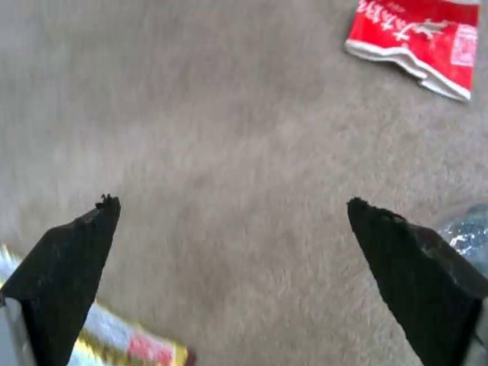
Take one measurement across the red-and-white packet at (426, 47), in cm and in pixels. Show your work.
True size ≈ 16.8 cm
Opposite edges: (344, 42), (476, 51)
Size in the image = √((476 − 344)² + (51 − 42)²) = 132 px
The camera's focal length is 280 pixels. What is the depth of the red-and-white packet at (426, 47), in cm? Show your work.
Depth = focal length × true size / size in the image = 280 × 16.8 / 132 = 35.6 cm
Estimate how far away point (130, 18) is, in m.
0.305
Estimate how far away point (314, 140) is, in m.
0.297
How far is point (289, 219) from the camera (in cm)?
26.4
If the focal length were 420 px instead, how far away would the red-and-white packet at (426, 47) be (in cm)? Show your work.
Depth = focal length × true size / size in the image = 420 × 16.8 / 132 = 53.5 cm
